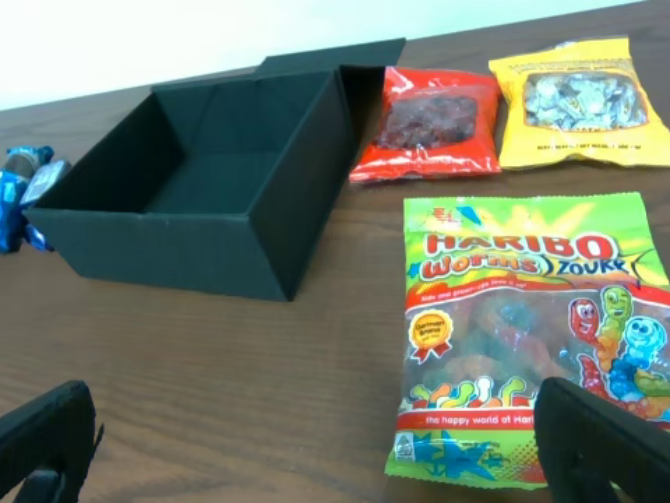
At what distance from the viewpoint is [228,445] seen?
0.803 feet

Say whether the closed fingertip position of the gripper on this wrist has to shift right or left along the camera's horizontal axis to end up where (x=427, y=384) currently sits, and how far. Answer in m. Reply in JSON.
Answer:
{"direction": "right", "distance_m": 0.052}

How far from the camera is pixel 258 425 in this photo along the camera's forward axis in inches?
9.83

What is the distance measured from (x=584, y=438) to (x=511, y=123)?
1.036 ft

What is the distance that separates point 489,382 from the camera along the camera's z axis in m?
0.220

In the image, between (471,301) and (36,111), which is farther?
(36,111)

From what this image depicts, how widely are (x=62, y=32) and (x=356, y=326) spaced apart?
73.8 centimetres

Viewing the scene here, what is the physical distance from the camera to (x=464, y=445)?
202 millimetres

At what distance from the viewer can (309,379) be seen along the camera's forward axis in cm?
26.3

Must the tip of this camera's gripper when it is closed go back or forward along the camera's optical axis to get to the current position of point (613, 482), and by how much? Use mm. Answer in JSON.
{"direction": "back", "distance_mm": 23}

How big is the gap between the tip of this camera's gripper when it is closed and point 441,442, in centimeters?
13.2

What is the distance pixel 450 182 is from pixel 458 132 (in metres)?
0.038

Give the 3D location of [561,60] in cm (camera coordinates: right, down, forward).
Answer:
(18.9, -15.9, 38.7)

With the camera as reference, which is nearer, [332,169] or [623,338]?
[623,338]

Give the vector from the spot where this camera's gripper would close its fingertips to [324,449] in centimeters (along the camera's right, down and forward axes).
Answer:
(0.0, 6.7, 13.8)

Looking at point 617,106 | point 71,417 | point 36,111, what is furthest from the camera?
point 36,111

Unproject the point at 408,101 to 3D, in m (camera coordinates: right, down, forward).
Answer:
(0.063, -0.131, 0.399)

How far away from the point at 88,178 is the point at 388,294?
251 millimetres

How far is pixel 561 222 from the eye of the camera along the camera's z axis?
0.947ft

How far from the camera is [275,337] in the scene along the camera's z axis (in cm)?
28.9

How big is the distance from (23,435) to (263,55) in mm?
667

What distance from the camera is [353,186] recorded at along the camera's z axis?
0.382m

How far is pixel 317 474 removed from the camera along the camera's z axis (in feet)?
0.737

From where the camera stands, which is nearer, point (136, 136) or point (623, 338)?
point (623, 338)

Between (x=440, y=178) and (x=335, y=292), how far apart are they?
0.132 meters

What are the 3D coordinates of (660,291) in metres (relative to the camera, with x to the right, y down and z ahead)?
(0.168, 0.020, 0.243)

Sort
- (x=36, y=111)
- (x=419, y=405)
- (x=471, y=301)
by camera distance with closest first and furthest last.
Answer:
1. (x=419, y=405)
2. (x=471, y=301)
3. (x=36, y=111)
